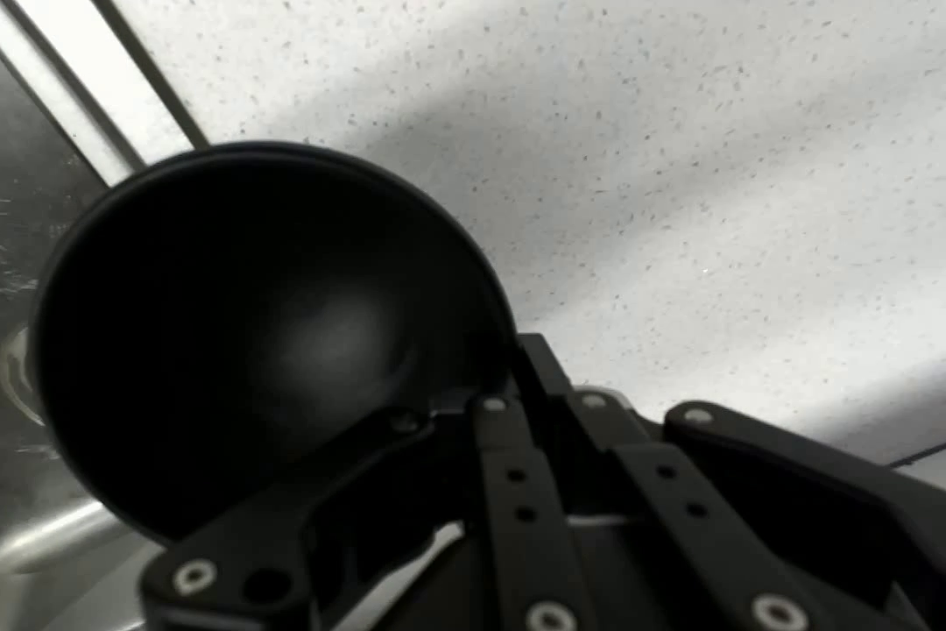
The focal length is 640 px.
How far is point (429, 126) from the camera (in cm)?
28.2
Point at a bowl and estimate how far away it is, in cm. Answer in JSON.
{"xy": [237, 324], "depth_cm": 19.7}
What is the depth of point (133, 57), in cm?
25.6
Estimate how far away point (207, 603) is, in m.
0.081
